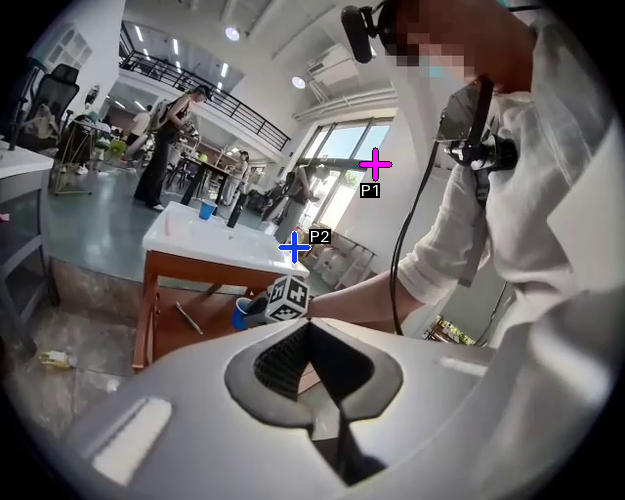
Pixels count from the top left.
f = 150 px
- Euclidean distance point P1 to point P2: 2.49 m
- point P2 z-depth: 2.58 m
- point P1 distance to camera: 2.80 m
